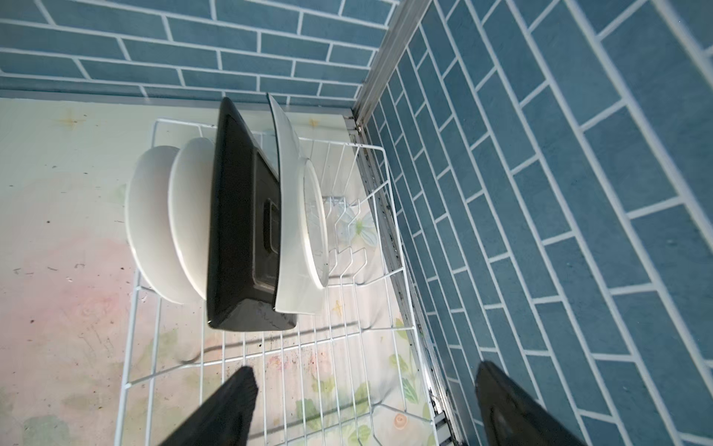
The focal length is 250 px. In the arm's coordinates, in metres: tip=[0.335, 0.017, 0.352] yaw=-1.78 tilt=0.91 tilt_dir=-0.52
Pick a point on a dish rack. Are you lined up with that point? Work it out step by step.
Dish rack: at (323, 344)
Spot straight below the gripper: (280, 351)
Error right in the picture ≈ 0.067 m
Error up in the picture ≈ 0.008 m
Picture right, in the arm's axes = (cos(yaw), sin(yaw)) = (cos(-1.78), sin(-1.78)) = (-0.208, -0.978)
Picture up, in the arm's axes = (-sin(yaw), cos(yaw)) = (0.978, -0.208)
Move = error right · picture right + error up · picture up = 0.067 · (-0.208, -0.978) + 0.008 · (0.978, -0.208) = (-0.006, -0.067) m
New position = tip + move = (0.335, 0.017) + (-0.006, -0.067) = (0.329, -0.050) m
Length of the move = √((-0.006)² + (-0.067)²) = 0.067 m
Lined up (within 0.02 m)? 0.067 ≥ 0.02, so no
